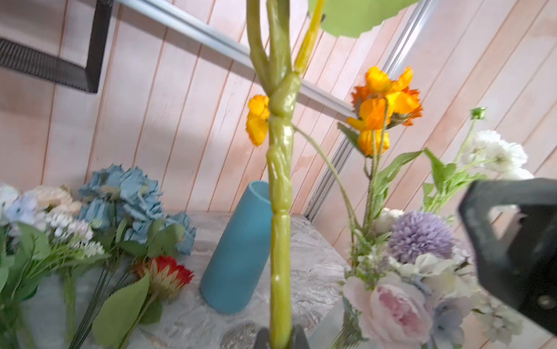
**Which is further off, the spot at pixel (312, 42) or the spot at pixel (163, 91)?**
spot at pixel (163, 91)

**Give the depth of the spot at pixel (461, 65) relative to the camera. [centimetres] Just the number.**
73.9

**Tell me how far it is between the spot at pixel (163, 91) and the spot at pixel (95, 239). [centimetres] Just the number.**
29.0

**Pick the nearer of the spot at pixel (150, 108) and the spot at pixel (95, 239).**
spot at pixel (95, 239)

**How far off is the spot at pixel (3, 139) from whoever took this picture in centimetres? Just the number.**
43.8

